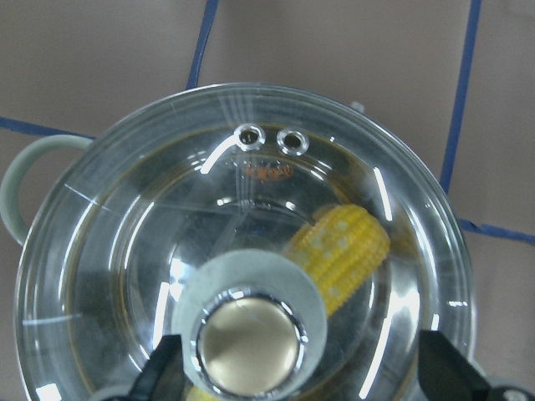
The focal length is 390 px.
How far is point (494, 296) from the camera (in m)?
0.35
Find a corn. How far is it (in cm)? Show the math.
Position in the image: (340, 250)
Edges: (319, 219), (363, 282)
Span in the image = sqrt((363 - 319)^2 + (282 - 219)^2) = 77 px
Physical span ≈ 5.1 cm
Depth = focal length * physical span / span in the image = 390 * 5.1 / 77 = 25.8 cm
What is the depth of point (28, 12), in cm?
34.6
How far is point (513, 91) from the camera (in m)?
0.36
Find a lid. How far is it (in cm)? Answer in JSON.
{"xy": [259, 200], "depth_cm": 30.4}
